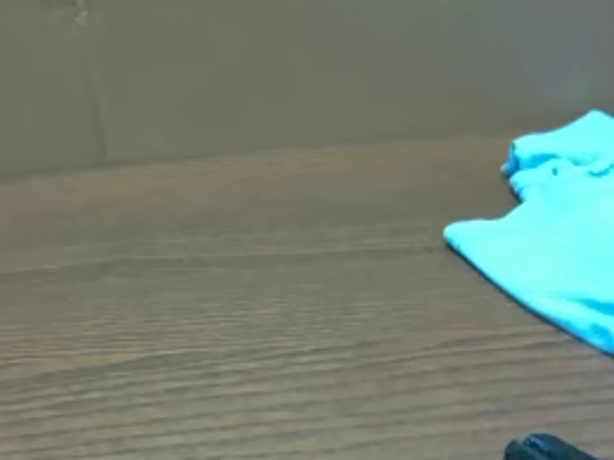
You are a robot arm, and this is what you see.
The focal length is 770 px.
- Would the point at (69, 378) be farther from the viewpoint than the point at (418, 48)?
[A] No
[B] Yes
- [A]
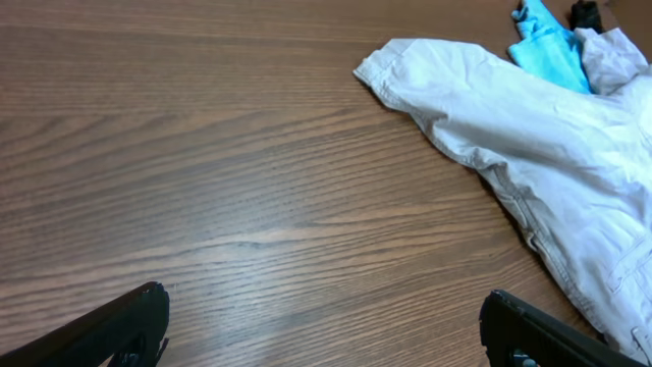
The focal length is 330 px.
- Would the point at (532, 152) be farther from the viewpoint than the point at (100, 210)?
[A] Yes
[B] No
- [A]
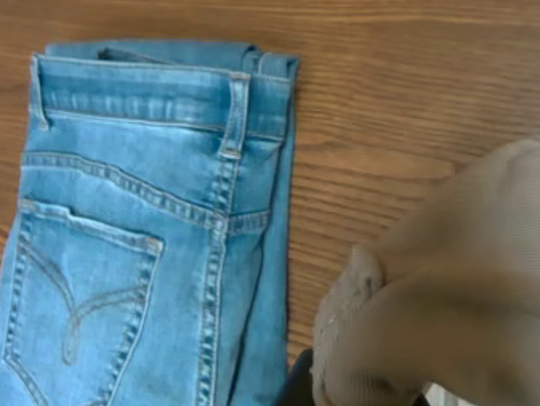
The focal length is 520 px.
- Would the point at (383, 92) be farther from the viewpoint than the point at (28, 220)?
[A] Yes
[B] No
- [B]
